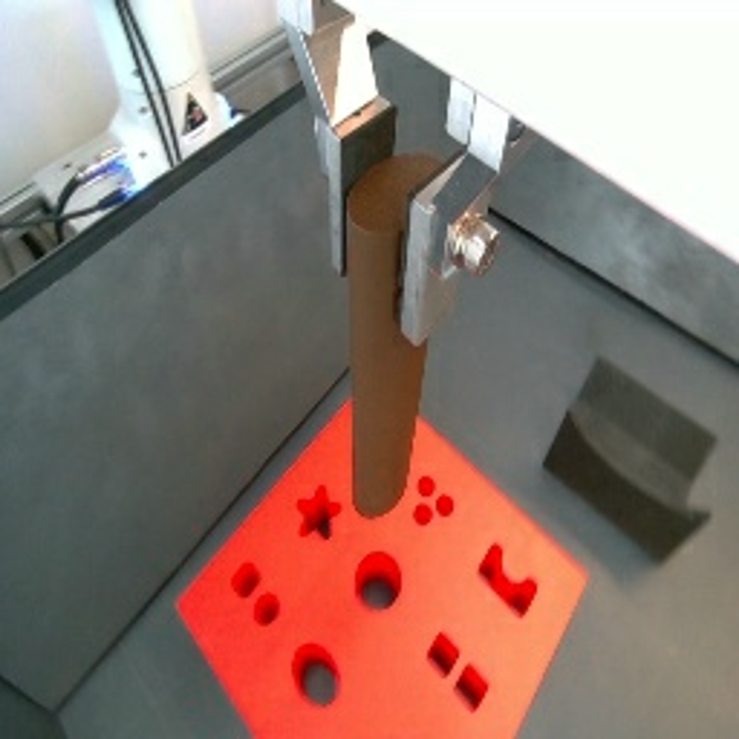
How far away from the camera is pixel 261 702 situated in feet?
1.037

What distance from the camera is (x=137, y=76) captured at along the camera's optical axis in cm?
50.8

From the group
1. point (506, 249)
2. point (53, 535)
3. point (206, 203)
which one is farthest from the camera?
point (506, 249)

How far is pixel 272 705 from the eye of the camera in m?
0.315

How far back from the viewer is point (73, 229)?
24.07 inches

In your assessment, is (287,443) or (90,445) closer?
(90,445)

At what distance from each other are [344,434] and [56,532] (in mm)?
241

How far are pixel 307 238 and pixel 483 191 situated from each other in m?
0.391

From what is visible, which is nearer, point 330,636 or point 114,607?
point 330,636

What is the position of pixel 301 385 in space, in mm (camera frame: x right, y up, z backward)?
(-62, -10, -474)

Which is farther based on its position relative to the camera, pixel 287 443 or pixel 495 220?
pixel 495 220

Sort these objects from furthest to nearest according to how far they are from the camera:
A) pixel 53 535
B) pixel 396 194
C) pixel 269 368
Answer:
pixel 269 368 → pixel 53 535 → pixel 396 194

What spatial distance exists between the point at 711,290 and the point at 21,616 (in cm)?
70.9

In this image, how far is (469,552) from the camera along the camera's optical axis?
14.27 inches

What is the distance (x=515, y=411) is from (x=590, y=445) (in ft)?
0.322

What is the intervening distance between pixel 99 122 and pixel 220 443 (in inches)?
23.66

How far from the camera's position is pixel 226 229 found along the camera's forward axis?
16.98 inches

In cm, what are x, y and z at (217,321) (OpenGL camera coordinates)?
(-13.5, 3.6, -42.6)

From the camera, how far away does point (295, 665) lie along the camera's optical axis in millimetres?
334

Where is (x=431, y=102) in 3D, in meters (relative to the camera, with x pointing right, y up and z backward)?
(0.090, 0.258, -0.572)

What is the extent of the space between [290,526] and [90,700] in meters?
0.191

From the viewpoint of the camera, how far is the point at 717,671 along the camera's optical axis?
36.3cm

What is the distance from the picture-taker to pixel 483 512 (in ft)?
1.238
